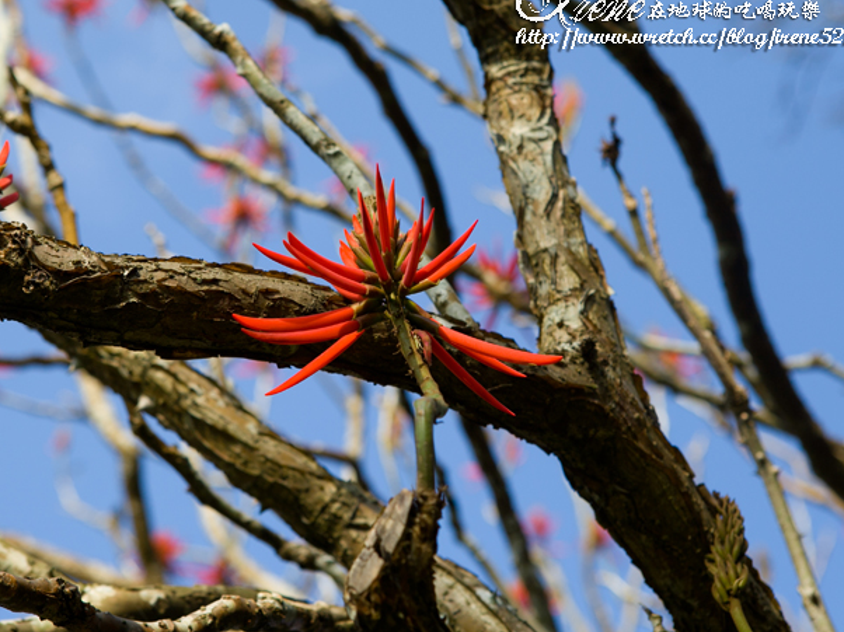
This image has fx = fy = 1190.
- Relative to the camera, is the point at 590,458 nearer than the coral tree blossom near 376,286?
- No.
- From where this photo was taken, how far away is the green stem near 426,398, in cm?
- Roughly 45.8 centimetres.
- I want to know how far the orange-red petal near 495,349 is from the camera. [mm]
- Roughly 496 millimetres.
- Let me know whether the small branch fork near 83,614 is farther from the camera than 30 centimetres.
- Yes.
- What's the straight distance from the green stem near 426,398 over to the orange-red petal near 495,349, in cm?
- Roughly 5.3 centimetres.
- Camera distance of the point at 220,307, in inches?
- Roughly 22.4 inches.
